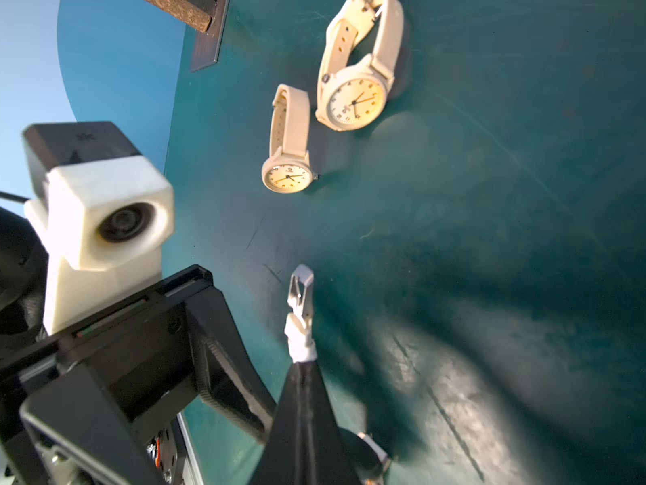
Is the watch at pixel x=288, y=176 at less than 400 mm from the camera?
Yes
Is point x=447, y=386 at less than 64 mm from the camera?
No
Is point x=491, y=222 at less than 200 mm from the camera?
Yes
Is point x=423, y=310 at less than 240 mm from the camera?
Yes
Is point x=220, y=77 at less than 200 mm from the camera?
No
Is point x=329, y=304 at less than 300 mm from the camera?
Yes
